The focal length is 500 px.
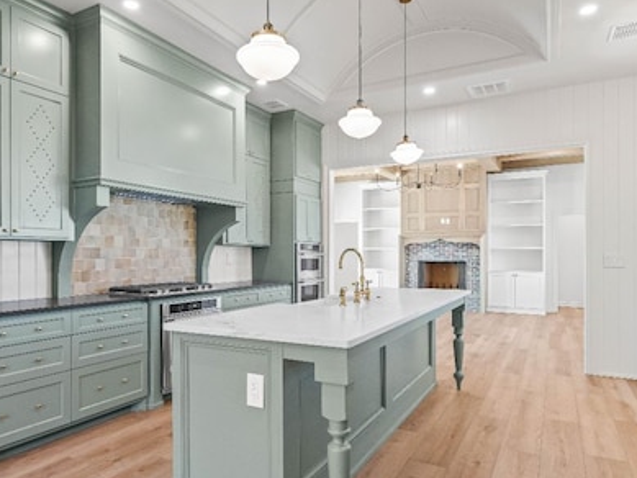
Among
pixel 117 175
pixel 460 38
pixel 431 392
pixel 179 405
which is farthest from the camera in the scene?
pixel 460 38

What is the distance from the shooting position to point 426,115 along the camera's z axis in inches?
234

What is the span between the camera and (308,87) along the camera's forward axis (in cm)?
533

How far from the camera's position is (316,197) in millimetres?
6482

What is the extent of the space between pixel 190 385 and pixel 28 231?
1830 millimetres

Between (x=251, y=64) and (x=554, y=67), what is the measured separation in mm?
3394

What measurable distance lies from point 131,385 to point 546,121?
4.69 metres

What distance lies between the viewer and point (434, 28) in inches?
199

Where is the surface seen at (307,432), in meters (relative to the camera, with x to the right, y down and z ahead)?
(-0.05, 0.86, 2.15)

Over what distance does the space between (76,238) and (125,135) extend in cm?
84

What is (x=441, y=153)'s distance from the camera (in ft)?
19.1

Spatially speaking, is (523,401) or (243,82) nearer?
(523,401)

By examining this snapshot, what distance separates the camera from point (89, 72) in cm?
353

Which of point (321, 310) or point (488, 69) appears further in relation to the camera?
point (488, 69)

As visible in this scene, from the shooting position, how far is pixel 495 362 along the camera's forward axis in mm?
5514

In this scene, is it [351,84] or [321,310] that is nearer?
[321,310]

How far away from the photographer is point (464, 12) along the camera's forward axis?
4.74 m

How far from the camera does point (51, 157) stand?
339 cm

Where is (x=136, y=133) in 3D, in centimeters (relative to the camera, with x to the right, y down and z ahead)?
(-138, -79, 376)

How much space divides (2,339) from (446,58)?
4.46m

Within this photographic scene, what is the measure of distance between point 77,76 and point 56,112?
326 mm

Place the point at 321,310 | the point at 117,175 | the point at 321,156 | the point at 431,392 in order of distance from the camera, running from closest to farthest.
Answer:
the point at 321,310, the point at 117,175, the point at 431,392, the point at 321,156

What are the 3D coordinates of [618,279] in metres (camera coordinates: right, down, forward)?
(2.88, 0.40, 4.98)
